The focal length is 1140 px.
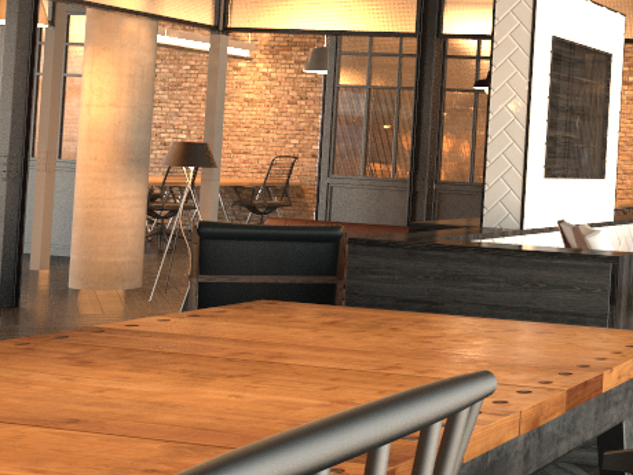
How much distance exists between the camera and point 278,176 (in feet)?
53.3

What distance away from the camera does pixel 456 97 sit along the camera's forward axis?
10662 mm

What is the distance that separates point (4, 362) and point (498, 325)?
1.00m

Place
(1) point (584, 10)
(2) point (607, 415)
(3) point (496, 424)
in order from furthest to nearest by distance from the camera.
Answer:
(1) point (584, 10), (2) point (607, 415), (3) point (496, 424)

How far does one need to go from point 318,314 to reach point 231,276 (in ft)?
11.4

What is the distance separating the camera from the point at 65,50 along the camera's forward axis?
12936 millimetres

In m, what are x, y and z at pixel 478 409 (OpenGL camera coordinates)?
(0.12, -0.13, -0.92)

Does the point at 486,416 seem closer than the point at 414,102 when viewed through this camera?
Yes

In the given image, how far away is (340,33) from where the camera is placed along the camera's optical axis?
10002 mm

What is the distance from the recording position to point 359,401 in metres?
1.99

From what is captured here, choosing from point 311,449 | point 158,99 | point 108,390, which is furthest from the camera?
point 158,99

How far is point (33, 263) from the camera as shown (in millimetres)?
11699

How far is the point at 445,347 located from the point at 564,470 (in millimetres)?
2182

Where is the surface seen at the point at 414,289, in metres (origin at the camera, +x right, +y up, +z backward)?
(0.38, -0.22, -4.91)

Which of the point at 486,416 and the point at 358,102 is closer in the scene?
the point at 486,416

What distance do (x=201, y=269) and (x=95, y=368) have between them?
418 cm

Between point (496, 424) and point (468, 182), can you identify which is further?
point (468, 182)

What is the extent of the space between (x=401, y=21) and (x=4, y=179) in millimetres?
2945

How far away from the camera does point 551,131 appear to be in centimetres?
613

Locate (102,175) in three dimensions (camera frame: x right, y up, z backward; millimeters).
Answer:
(-1522, 498, -10180)

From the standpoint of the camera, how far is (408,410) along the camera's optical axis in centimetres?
80

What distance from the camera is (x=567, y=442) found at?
218cm

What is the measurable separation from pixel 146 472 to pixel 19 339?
3.66 ft
